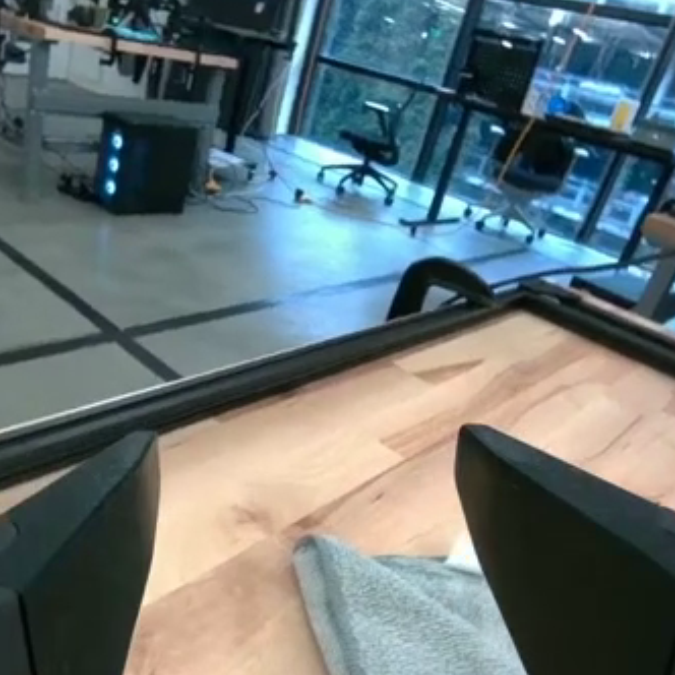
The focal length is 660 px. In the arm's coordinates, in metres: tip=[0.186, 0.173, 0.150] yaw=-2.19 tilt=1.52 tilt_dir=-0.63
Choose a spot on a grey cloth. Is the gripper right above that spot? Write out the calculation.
Grey cloth: pixel (411, 633)
Going straight down, the gripper lands: below the image
Offset right in the image ≈ 0.091 m
Offset up in the image ≈ 0.109 m
Image right, in the arm's axes = (cos(yaw), sin(yaw)) = (cos(-2.19), sin(-2.19)) = (-0.580, -0.814)
Image up, in the arm's axes = (-sin(yaw), cos(yaw)) = (0.814, -0.580)
Move = offset right * image right + offset up * image up = 0.091 * (-0.580, -0.814) + 0.109 * (0.814, -0.580) = (0.036, -0.137) m
New position = tip + move = (0.186, 0.173) + (0.036, -0.137) = (0.222, 0.036) m
Distance to move = sqrt(0.036^2 + (-0.137)^2) = 0.142 m
Lined up (within 0.02 m)? 0.142 >= 0.02, so no
